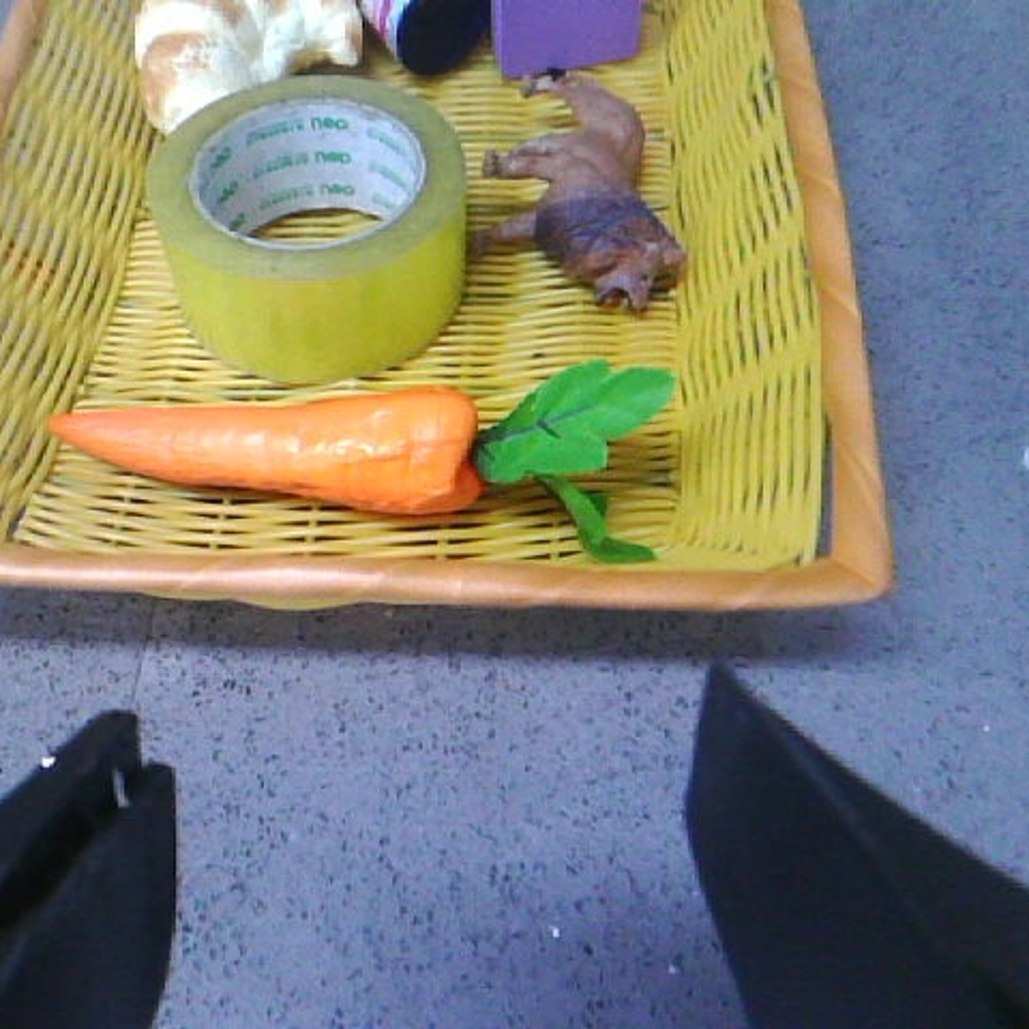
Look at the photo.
From the camera's view, would pushing the orange carrot on its left side make it slide toward the brown toy animal?
Answer:
yes
If the brown toy animal were knocked directly away from the dark bottle seen at column 431, row 37, would it slide toward the right or left edge of the picture?
Answer:
right
Splitting the picture with one vertical line so the tape and the purple cube seen at column 588, row 37 land on different sides, which side gets the purple cube seen at column 588, row 37: left or right?
Answer:
right
Seen through the back of a slide of this image, which side holds the yellow basket seen at column 26, row 301, left or right?
Answer:
right
If a sheet slid horizontally across the camera's lens and covered the dark bottle seen at column 431, row 37 before the purple cube seen at column 588, row 37, which side did it come in from, right or left?
Answer:
left
Would the dark bottle seen at column 431, row 37 need a longer hook than the orange carrot to pull it in to the camera?
Answer:
yes
